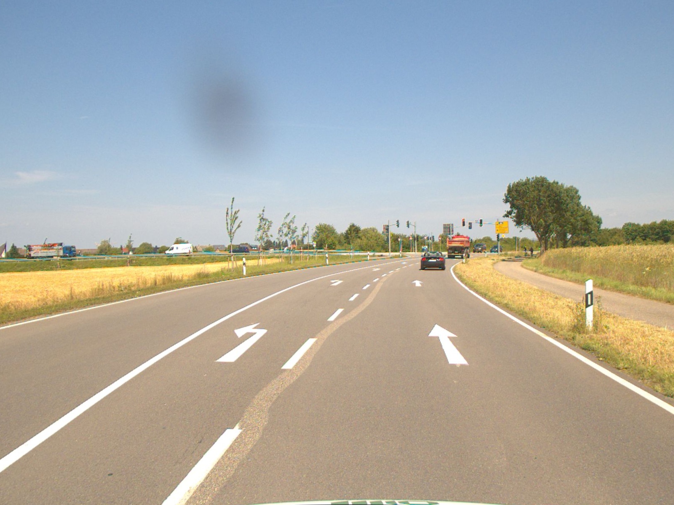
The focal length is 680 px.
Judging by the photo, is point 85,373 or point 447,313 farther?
point 447,313

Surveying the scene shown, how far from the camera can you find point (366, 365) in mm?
8706

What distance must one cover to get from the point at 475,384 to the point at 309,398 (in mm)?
1978

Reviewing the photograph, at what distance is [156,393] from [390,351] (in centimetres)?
390

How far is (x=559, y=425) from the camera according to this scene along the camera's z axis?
5.86 metres

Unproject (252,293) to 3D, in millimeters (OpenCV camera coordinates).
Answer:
(-2846, 1303, 22842)

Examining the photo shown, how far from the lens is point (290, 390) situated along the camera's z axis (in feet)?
23.5

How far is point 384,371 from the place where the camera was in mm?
8253

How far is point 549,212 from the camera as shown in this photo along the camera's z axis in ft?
257

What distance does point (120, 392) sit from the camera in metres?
7.19

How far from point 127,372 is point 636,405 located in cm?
570

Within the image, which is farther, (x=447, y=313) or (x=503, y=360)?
(x=447, y=313)

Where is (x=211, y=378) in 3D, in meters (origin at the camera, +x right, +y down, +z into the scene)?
(-1.43, 1.37, 7.81)

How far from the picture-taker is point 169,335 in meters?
11.8

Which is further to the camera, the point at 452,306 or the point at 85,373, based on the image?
the point at 452,306

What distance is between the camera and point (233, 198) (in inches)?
2408

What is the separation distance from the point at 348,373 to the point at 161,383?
2168 millimetres

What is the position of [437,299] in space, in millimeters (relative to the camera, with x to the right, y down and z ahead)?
(2968, 1322, 20119)

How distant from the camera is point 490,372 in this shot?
27.5ft

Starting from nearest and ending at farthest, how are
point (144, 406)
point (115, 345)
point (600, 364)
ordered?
point (144, 406) < point (600, 364) < point (115, 345)

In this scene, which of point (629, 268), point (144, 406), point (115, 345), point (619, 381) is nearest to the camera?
point (144, 406)

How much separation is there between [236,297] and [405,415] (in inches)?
602

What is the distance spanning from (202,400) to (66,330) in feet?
22.6
